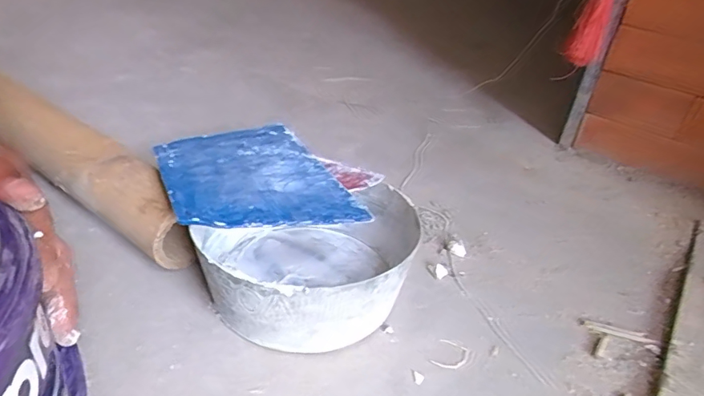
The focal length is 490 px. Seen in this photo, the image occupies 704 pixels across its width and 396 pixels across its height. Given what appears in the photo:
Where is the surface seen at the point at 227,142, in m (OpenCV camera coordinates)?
(-0.126, -0.056, 0.492)

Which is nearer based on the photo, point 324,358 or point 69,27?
point 324,358

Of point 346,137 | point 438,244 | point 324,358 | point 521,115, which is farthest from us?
point 521,115

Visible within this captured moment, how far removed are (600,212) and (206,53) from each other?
747mm

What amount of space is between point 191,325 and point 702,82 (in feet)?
2.270

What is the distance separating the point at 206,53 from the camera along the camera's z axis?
94.9cm

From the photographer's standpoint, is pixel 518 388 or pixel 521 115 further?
pixel 521 115

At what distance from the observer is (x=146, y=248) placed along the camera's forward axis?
16.79 inches

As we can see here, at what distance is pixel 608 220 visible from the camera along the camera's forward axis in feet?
1.929

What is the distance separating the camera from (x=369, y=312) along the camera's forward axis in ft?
1.231

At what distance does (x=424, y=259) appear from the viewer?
49.6 centimetres

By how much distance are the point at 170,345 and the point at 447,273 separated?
10.08 inches

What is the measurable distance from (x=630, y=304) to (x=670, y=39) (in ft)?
1.240

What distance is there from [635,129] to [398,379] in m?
0.562

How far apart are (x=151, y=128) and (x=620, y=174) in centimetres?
66.7

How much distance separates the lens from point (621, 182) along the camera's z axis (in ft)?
2.251

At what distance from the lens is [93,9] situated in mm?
1613

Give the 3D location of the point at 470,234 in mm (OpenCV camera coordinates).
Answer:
(130, 40, 536)

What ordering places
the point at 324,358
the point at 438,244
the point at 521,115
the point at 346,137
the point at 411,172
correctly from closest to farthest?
the point at 324,358 < the point at 438,244 < the point at 411,172 < the point at 346,137 < the point at 521,115

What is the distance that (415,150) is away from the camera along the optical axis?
671 millimetres

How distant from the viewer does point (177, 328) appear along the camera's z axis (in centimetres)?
39.5

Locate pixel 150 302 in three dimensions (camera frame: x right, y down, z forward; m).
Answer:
(-0.172, 0.089, 0.417)

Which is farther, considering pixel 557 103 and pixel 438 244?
pixel 557 103
